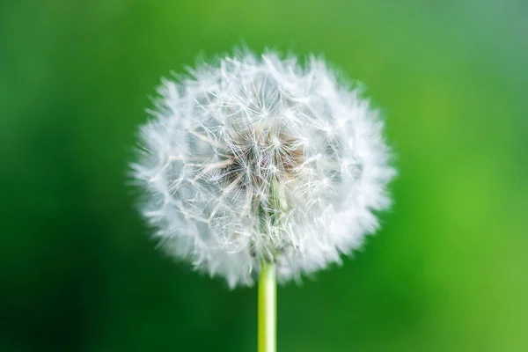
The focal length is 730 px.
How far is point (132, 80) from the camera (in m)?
0.162
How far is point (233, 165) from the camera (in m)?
0.124
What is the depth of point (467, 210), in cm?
15.7
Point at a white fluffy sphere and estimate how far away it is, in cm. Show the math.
Pixel: (261, 166)
Endpoints: (133, 168), (390, 166)
Size in pixels = √((390 − 133)² + (168 − 166)²) = 257 px
Physical size ≈ 4.5 cm
Depth = focal length × physical size / size in pixels = 730 × 4.5 / 257 = 12.8 cm
